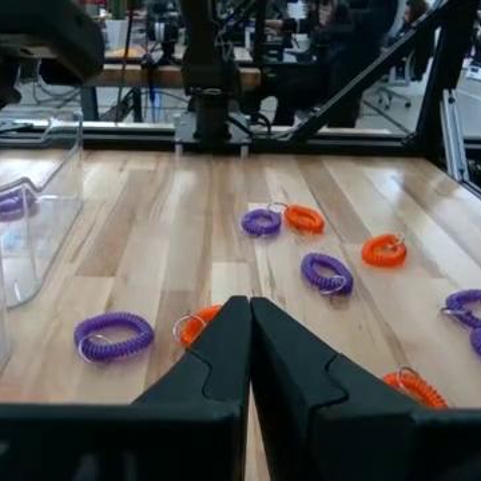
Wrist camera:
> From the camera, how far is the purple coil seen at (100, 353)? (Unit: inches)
Roughly 11.6 in.
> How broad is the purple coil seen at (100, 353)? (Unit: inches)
Roughly 2.0 in.
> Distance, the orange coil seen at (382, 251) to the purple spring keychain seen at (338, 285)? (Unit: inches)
Roughly 3.4 in.
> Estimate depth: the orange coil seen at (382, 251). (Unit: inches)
Roughly 16.9 in.
